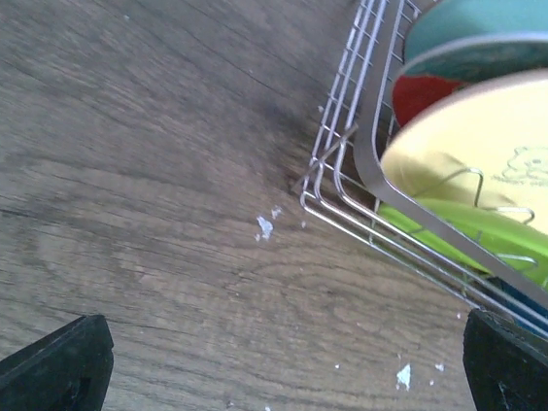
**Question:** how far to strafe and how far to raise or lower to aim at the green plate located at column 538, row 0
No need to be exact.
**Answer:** right by 16 cm; up by 8 cm

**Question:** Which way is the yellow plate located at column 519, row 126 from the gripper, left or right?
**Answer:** right

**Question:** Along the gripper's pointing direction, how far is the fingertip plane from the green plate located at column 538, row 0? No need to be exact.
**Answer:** around 19 cm

